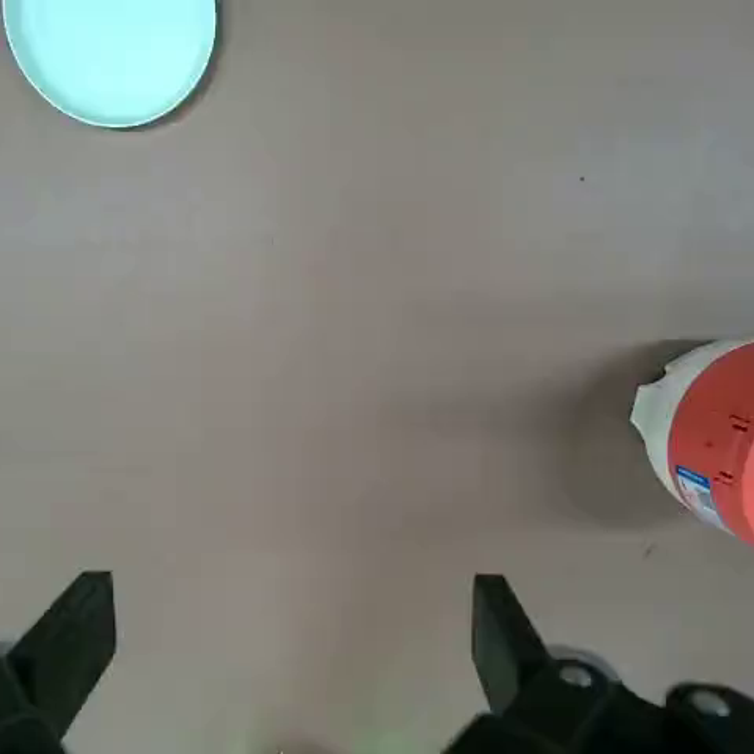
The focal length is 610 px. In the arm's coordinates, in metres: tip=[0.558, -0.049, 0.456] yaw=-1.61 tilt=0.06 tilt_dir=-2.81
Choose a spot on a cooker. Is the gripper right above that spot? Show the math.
Cooker: at (751, 456)
Where the gripper would land: (319, 353)
Error right in the image ≈ 0.322 m
Error up in the image ≈ -0.056 m
Image right, in the arm's axes = (cos(yaw), sin(yaw)) = (cos(-1.61), sin(-1.61)) = (-0.039, -0.999)
Image up, in the arm's axes = (-sin(yaw), cos(yaw)) = (0.999, -0.039)
Move = error right · image right + error up · image up = 0.322 · (-0.039, -0.999) + (-0.056) · (0.999, -0.039) = (-0.069, -0.319) m
Goal = tip + move = (0.558, -0.049) + (-0.069, -0.319) = (0.489, -0.368) m
Length of the move = √((-0.069)² + (-0.319)²) = 0.326 m
Lined up (within 0.02 m)? 0.326 ≥ 0.02, so no
